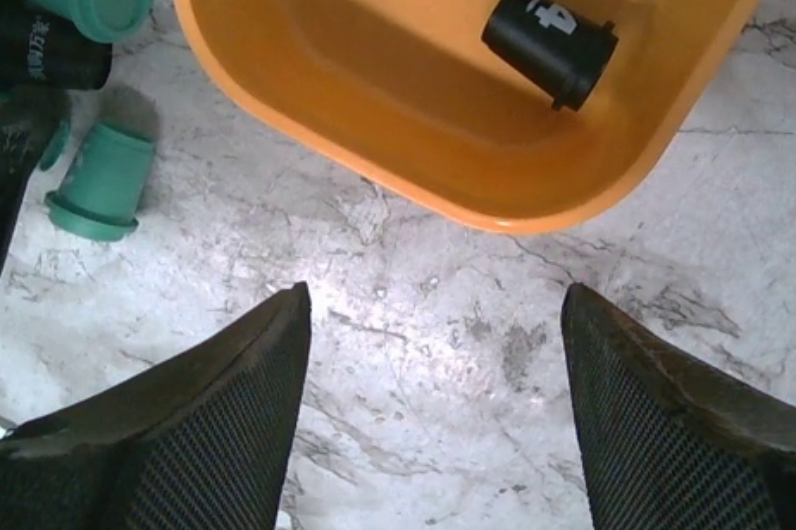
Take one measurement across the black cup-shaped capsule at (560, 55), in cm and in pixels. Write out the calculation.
Physical size ≈ 4.3 cm
Endpoints: (490, 20), (600, 75)
Size in pixels = √((600 - 490)² + (75 - 20)²) = 123 px
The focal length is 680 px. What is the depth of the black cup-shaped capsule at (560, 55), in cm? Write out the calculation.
Depth = focal length · physical size / size in pixels = 680 · 4.3 / 123 = 23.8 cm
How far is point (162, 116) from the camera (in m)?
0.284
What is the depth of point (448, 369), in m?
0.304
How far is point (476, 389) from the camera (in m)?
0.305
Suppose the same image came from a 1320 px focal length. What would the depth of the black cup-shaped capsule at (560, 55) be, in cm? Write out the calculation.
Depth = focal length · physical size / size in pixels = 1320 · 4.3 / 123 = 46.1 cm
